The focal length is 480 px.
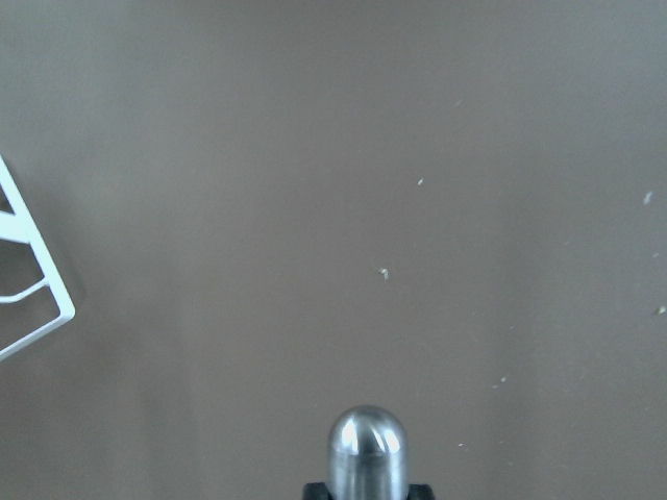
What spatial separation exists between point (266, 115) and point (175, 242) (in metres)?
0.102

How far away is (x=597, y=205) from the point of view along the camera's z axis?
11.87 inches

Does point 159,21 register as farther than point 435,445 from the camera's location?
Yes

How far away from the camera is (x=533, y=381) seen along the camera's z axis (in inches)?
11.66

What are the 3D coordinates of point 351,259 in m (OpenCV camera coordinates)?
(0.011, 0.005, 0.307)

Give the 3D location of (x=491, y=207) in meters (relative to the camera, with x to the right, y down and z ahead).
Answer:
(0.099, -0.028, 0.305)

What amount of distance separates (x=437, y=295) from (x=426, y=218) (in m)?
0.049

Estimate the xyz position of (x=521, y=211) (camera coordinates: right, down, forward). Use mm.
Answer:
(118, -26, 304)

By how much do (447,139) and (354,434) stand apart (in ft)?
0.698

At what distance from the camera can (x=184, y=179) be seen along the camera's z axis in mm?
317

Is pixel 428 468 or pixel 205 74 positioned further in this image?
pixel 205 74

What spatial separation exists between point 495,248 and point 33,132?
12.32 inches

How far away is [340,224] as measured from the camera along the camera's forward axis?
30.9 cm

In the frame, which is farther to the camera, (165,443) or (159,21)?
(159,21)

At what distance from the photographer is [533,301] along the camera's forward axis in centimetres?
30.0

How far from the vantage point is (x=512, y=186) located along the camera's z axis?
0.305 m

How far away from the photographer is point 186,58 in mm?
322

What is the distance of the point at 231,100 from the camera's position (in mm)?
319

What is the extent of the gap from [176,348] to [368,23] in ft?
0.801

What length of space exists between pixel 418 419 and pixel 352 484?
159 mm

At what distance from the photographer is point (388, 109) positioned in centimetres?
31.3
